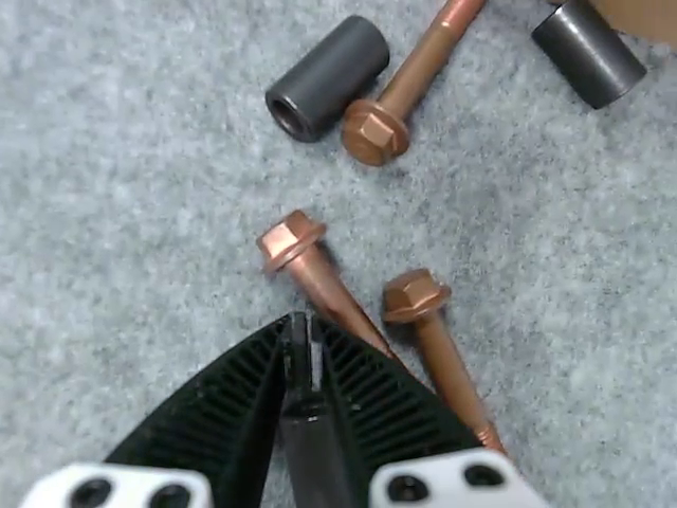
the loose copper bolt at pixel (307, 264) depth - 12.1 centimetres.
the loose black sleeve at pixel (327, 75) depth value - 12.3 centimetres.
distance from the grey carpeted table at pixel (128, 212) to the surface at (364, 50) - 7.4 centimetres.
